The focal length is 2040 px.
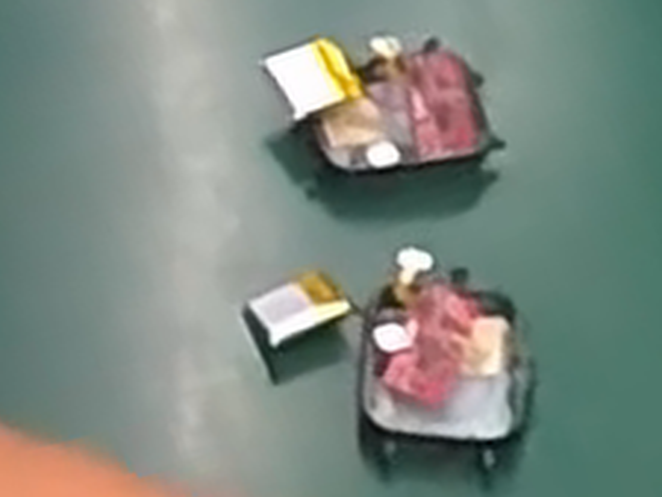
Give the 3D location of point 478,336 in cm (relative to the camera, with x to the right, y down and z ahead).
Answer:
(3.4, 2.0, 48.4)

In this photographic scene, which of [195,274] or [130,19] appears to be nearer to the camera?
[195,274]

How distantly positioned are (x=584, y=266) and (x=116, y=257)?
0.362 m

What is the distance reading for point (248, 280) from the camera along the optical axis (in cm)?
49.8

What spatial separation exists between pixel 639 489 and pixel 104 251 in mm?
413

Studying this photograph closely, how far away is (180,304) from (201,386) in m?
0.022

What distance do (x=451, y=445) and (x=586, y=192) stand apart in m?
0.366

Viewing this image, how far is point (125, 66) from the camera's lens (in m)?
0.542

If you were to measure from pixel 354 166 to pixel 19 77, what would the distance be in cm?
9.7

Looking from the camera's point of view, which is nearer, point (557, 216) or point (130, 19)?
point (130, 19)

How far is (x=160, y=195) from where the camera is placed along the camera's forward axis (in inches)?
20.33

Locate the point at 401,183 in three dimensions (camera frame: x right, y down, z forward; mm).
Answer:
(18, -16, 521)

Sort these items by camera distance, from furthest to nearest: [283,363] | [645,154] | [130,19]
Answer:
[645,154], [130,19], [283,363]

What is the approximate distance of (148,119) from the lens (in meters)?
0.531

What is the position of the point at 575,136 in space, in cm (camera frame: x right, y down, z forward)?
(9.3, -4.3, 80.5)

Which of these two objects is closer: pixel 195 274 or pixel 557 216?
pixel 195 274

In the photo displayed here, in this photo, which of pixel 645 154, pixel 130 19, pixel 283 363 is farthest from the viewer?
pixel 645 154

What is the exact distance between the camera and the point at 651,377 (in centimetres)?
85.2

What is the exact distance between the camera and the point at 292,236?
51.1 cm

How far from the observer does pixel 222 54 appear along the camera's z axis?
0.542 meters

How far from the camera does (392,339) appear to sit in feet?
1.559

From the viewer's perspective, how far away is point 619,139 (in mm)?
807
